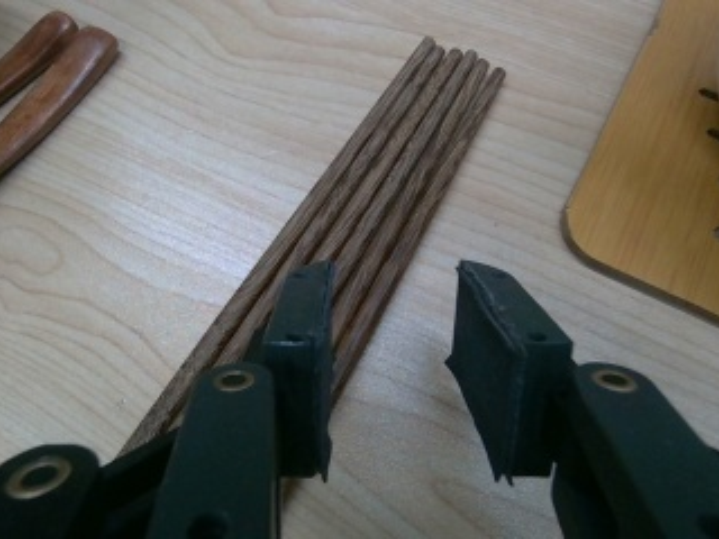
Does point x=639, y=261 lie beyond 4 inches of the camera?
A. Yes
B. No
A. Yes
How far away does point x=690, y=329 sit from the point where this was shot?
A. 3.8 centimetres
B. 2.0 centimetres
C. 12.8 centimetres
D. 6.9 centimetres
C. 12.8 centimetres
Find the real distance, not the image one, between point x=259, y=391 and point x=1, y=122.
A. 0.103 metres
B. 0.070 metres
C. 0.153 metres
C. 0.153 metres
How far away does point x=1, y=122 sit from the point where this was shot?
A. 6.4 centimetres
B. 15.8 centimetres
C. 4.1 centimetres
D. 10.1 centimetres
B. 15.8 centimetres
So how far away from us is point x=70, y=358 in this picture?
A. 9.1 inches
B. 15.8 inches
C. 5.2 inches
C. 5.2 inches
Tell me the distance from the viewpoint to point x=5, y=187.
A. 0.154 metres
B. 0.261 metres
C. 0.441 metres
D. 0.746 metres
A. 0.154 metres
